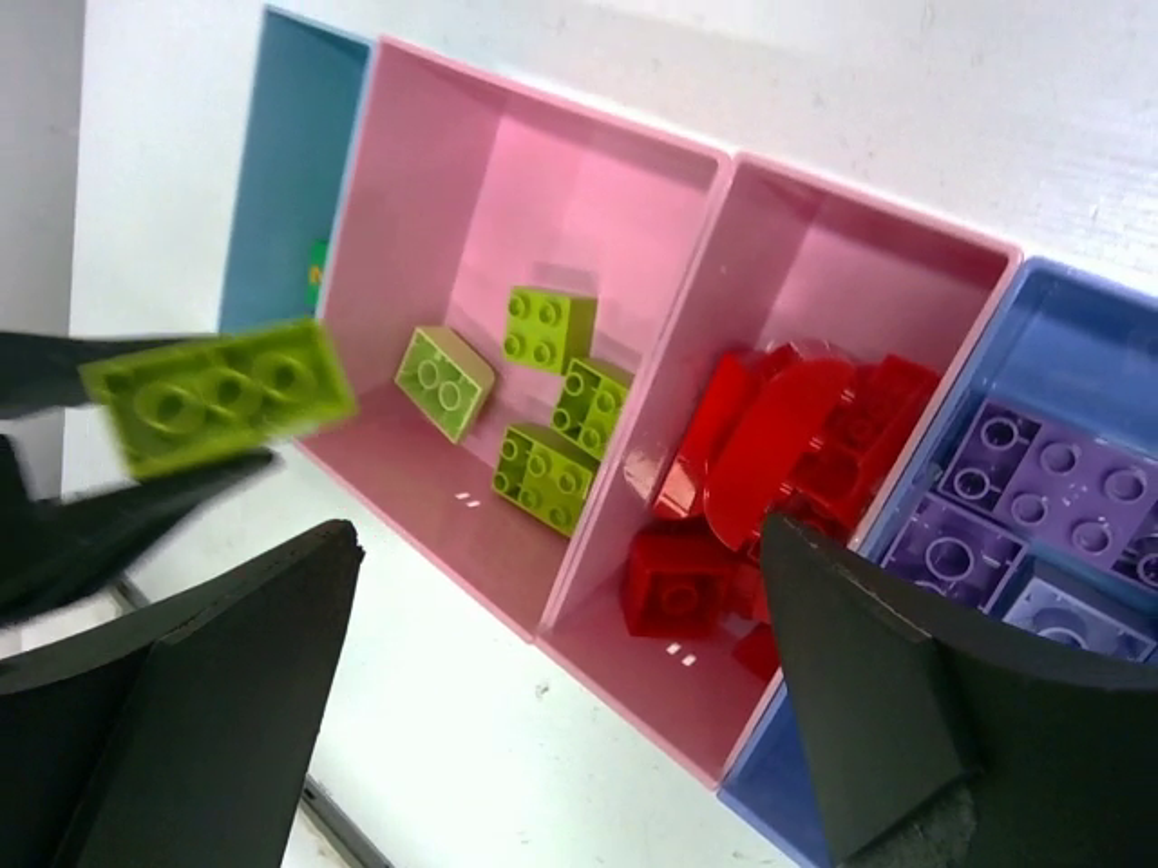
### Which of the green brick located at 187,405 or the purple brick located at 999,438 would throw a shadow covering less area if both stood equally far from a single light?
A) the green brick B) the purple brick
B

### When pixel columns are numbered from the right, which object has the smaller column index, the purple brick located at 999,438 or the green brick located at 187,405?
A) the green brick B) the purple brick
B

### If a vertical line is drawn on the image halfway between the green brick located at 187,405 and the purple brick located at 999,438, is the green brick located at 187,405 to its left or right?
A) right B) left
B

